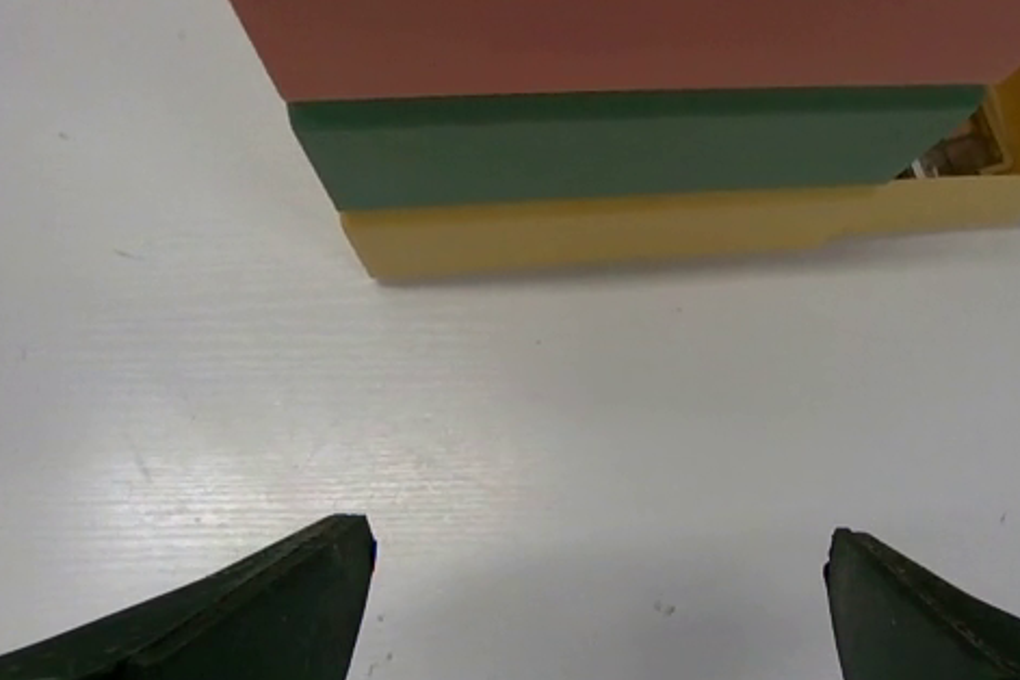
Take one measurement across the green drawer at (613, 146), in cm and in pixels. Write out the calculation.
Actual span ≈ 19.2 cm
Edge pixels: (310, 157), (946, 134)
Span in pixels = √((946 − 310)² + (157 − 134)²) = 636 px
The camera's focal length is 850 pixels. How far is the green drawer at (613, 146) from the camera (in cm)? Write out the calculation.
Depth = focal length × actual span / span in pixels = 850 × 19.2 / 636 = 25.7 cm
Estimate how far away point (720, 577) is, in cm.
36.9
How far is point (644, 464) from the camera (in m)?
0.369
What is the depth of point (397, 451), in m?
0.354
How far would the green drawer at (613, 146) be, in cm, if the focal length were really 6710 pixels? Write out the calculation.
Depth = focal length × actual span / span in pixels = 6710 × 19.2 / 636 = 202.6 cm
